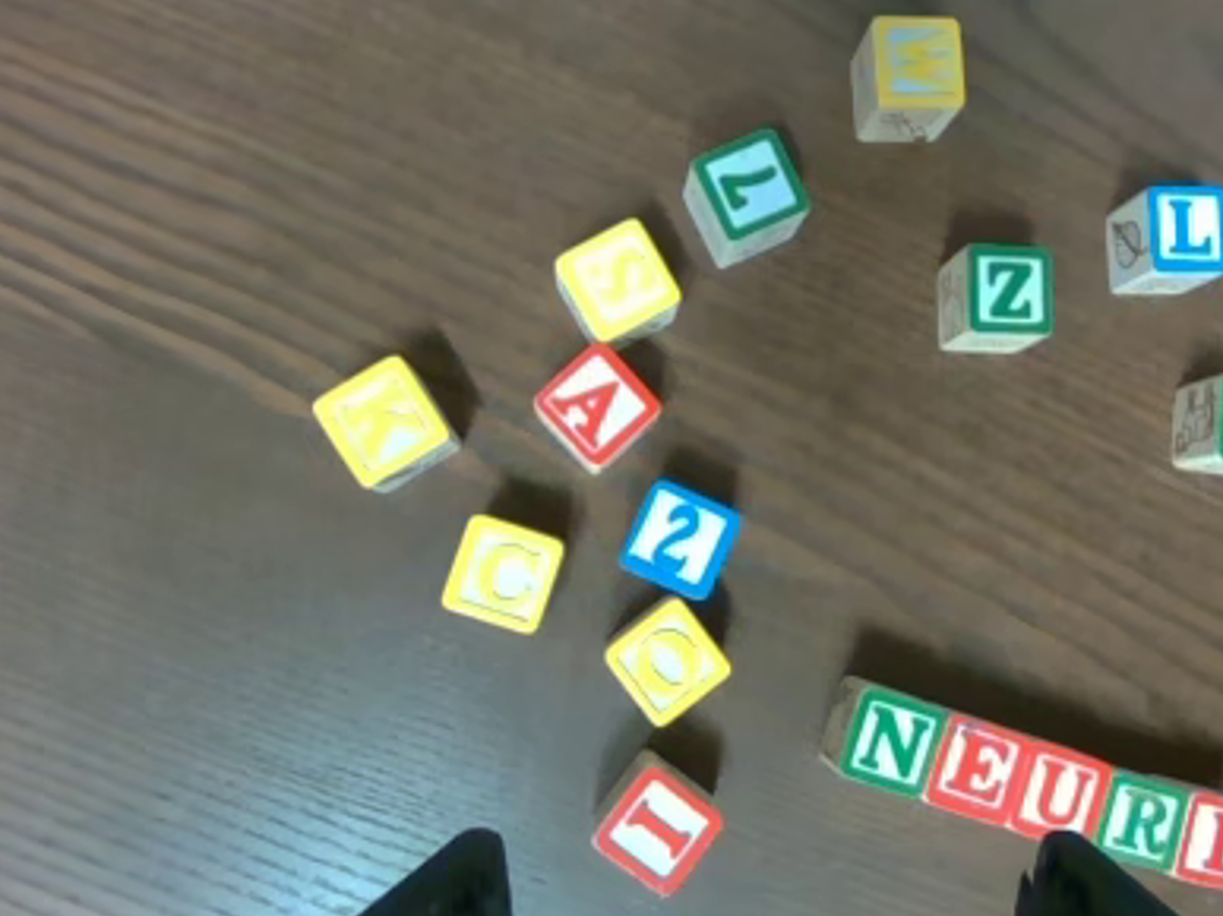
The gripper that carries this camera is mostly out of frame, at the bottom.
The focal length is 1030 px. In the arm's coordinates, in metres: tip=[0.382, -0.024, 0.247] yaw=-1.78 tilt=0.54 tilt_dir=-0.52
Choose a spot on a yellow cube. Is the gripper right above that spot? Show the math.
Yellow cube: at (665, 658)
Going straight down, the gripper lands at: (620, 679)
Error right in the image ≈ 0.014 m
Error up in the image ≈ 0.007 m
Image right, in the arm's axes = (cos(yaw), sin(yaw)) = (cos(-1.78), sin(-1.78)) = (-0.208, -0.978)
Image up, in the arm's axes = (-sin(yaw), cos(yaw)) = (0.978, -0.208)
Move = error right · image right + error up · image up = 0.014 · (-0.208, -0.978) + 0.007 · (0.978, -0.208) = (0.004, -0.015) m
Goal = tip + move = (0.382, -0.024) + (0.004, -0.015) = (0.386, -0.039) m
Distance to move = √(0.004² + (-0.015)²) = 0.016 m
Lined up (within 0.02 m)? 0.016 < 0.02, so yes
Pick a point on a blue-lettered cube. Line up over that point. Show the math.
Blue-lettered cube: at (1170, 238)
Going straight down, the gripper lands at: (620, 679)
Error right in the image ≈ 0.183 m
Error up in the image ≈ 0.150 m
Image right, in the arm's axes = (cos(yaw), sin(yaw)) = (cos(-1.78), sin(-1.78)) = (-0.208, -0.978)
Image up, in the arm's axes = (-sin(yaw), cos(yaw)) = (0.978, -0.208)
Move = error right · image right + error up · image up = 0.183 · (-0.208, -0.978) + 0.150 · (0.978, -0.208) = (0.109, -0.210) m
Goal = tip + move = (0.382, -0.024) + (0.109, -0.210) = (0.491, -0.234) m
Distance to move = √(0.109² + (-0.210)²) = 0.237 m
Lined up to begin with (within 0.02 m)? 0.237 ≥ 0.02, so no
